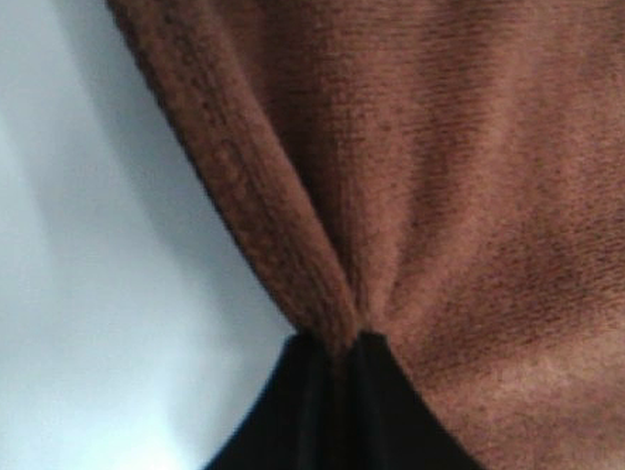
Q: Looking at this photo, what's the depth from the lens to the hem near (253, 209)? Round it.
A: 12 cm
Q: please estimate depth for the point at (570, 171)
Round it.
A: 16 cm
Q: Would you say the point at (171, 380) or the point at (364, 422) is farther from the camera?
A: The point at (171, 380)
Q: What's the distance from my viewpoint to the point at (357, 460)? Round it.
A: 10 cm
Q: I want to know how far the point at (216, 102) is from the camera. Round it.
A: 11 cm
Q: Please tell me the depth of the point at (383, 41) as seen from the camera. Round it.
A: 13 cm
